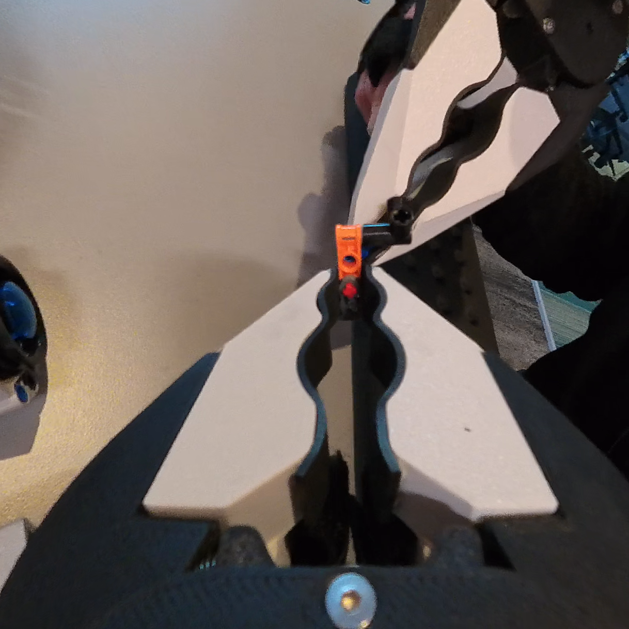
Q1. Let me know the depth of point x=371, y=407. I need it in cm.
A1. Close to 18.6 centimetres.

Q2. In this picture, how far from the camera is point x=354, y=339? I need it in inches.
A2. Somewhere near 8.3 inches.

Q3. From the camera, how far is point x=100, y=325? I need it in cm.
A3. I'd estimate 15.8 centimetres.

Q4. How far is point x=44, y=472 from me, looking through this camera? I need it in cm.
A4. 13.3 centimetres or so.

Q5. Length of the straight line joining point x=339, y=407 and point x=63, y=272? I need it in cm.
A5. 12.1 centimetres or so.

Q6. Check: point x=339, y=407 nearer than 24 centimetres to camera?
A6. Yes

